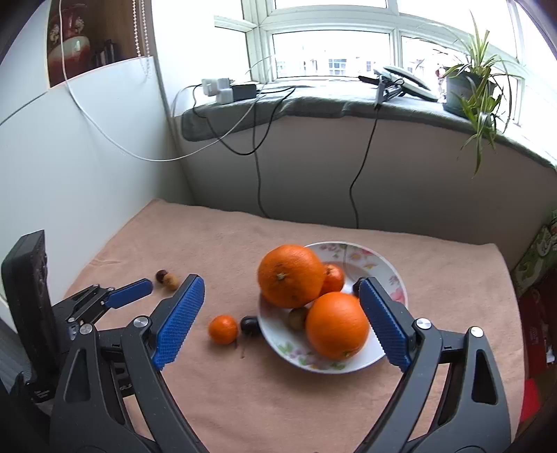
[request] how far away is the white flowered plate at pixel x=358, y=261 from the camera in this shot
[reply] Depth: 27.6 centimeters.
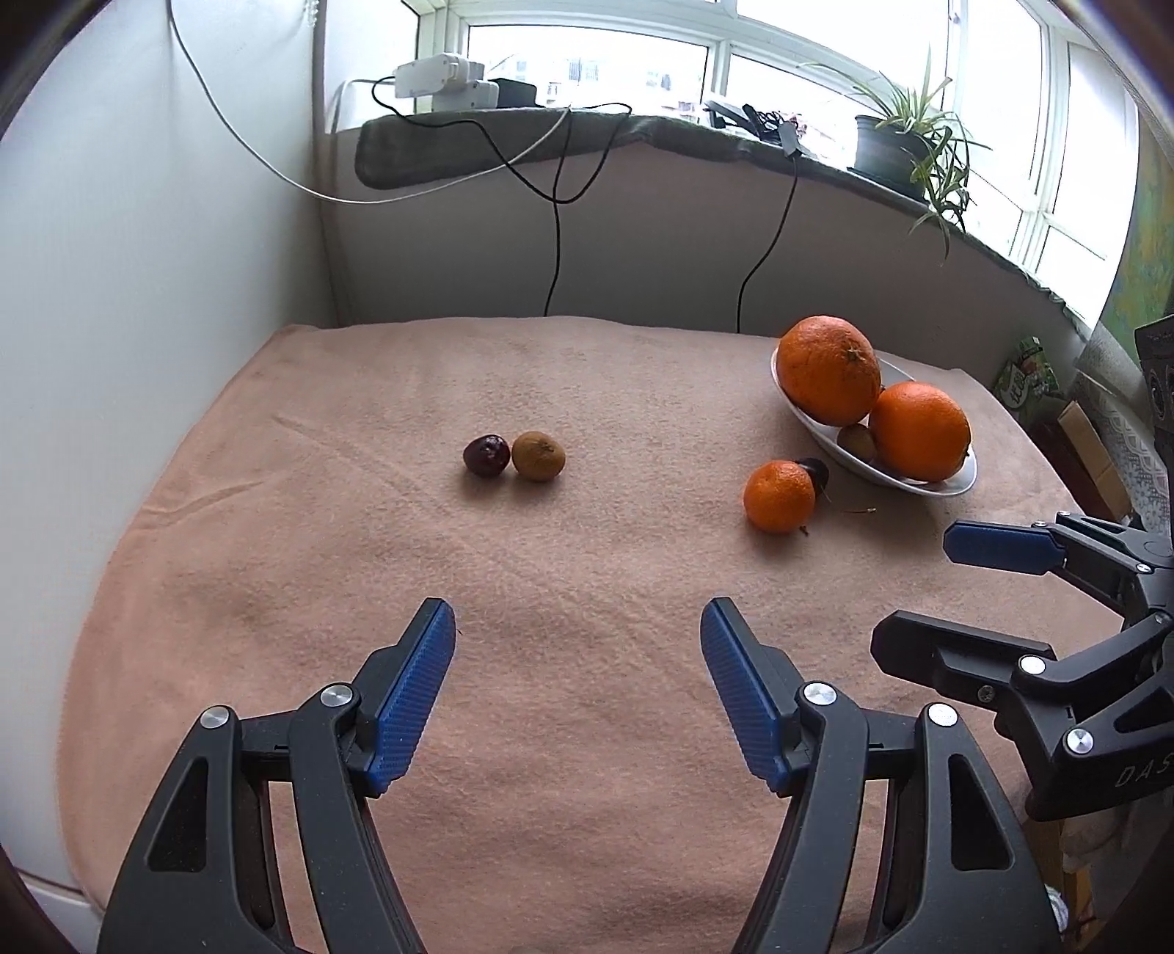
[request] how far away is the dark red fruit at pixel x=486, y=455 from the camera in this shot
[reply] Depth: 22.5 centimeters.
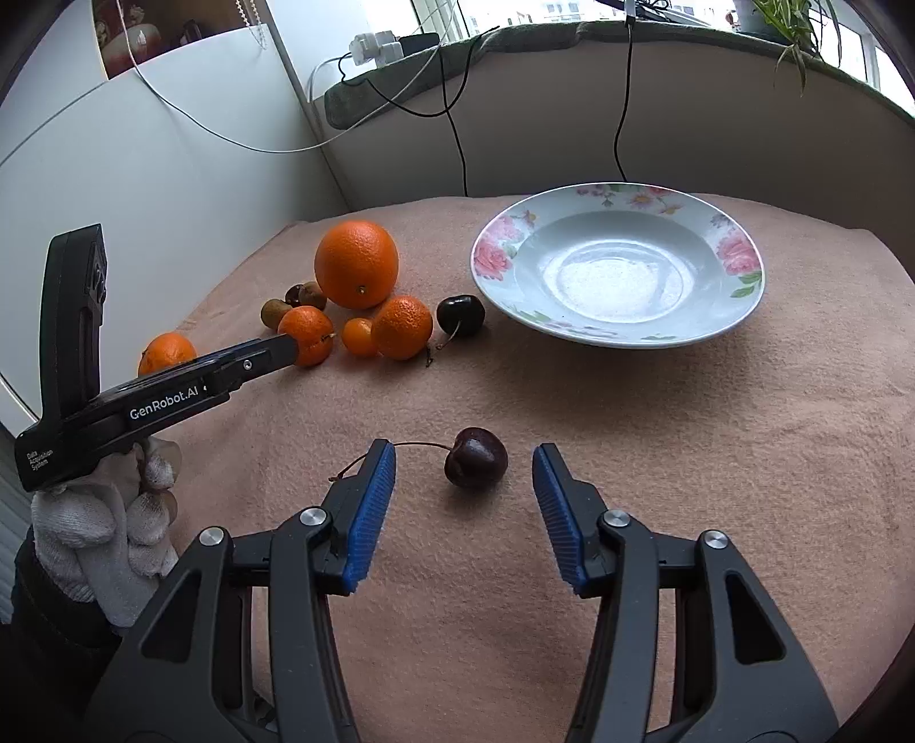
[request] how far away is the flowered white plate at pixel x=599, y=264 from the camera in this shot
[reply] Depth: 21.4 centimeters.
